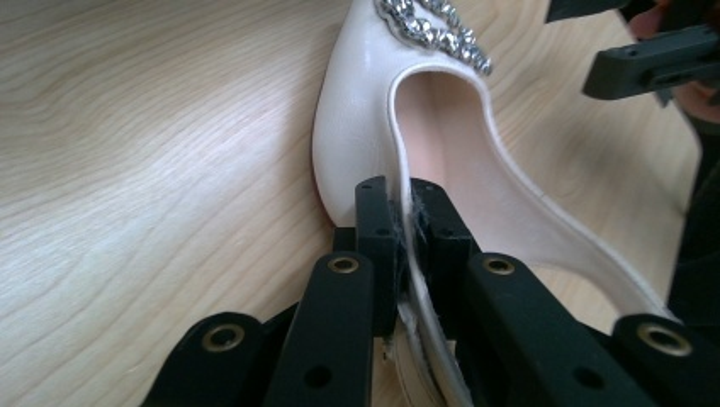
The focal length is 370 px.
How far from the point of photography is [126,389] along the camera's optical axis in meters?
0.10

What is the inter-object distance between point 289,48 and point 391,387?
148mm

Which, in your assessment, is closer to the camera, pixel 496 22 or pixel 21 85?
pixel 21 85

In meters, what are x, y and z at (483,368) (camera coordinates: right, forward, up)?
(0.023, 0.068, -0.031)

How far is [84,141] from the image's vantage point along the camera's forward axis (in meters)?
0.12

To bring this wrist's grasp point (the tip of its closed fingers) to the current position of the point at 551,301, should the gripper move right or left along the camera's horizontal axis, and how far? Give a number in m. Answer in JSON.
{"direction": "right", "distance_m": 0.023}

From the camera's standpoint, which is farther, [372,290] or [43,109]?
[43,109]

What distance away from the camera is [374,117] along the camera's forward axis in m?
0.13

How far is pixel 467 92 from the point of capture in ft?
0.54

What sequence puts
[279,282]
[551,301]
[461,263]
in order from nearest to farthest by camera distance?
1. [551,301]
2. [461,263]
3. [279,282]

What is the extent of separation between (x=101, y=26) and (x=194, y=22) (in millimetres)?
32

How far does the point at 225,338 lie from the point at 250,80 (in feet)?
0.39

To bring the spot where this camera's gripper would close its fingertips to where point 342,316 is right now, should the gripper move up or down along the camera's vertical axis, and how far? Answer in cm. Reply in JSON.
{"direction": "down", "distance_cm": 1.7}

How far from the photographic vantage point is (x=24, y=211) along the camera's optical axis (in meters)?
0.10

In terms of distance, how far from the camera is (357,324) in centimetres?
5.9

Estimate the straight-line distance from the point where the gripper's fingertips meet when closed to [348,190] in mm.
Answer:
25

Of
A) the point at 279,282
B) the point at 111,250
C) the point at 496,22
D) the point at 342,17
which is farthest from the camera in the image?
the point at 496,22

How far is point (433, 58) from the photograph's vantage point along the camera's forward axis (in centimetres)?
15.5

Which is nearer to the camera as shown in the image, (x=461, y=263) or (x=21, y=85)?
(x=461, y=263)

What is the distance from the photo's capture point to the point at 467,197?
164mm

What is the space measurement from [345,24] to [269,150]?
69mm

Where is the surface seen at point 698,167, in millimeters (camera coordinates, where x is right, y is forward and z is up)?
(345, 373, 37)

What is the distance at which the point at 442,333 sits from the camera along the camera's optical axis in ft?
0.26

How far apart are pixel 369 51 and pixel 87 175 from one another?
0.11 metres

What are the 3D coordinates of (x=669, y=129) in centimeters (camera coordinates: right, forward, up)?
(30.5, 36.0, 7.3)

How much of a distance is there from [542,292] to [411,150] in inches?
4.51

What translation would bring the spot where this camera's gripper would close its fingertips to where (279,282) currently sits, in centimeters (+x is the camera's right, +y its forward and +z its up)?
(-3.9, 2.3, -2.7)
